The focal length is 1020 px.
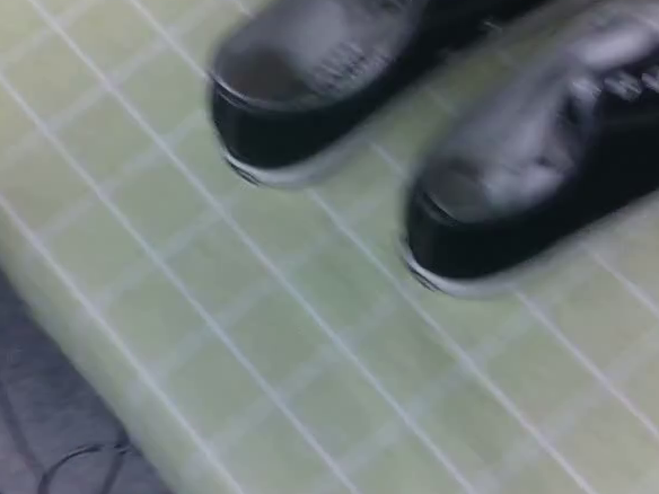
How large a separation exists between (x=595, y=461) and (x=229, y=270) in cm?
20.2

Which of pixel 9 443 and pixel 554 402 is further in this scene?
pixel 9 443

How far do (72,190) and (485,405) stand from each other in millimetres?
248

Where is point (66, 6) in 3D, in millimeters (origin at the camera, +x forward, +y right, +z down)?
(600, -151, -138)

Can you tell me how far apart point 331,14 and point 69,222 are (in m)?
0.184

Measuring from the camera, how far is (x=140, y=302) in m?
0.522

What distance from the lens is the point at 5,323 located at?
1270 mm

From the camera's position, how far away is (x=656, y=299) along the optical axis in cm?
48.2

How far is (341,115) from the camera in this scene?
472 mm

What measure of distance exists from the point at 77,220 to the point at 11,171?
0.166 feet

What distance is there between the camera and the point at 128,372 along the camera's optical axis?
0.509m

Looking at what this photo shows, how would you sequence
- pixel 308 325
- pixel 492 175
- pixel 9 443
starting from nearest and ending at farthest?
pixel 492 175
pixel 308 325
pixel 9 443

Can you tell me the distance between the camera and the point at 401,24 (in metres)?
0.466

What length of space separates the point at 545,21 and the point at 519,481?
0.227 metres

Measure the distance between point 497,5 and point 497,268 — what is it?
12.3 centimetres

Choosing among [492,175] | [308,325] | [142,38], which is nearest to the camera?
[492,175]

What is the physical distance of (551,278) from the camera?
494 mm

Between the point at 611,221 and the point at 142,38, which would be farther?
the point at 142,38

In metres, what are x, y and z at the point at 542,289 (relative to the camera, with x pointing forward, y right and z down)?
(0.492, 0.103, 0.020)

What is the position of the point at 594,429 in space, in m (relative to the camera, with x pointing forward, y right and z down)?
(0.465, 0.121, 0.084)

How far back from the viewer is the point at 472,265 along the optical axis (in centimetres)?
45.7

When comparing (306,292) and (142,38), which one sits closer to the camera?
(306,292)

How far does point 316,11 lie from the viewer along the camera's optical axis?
471 mm
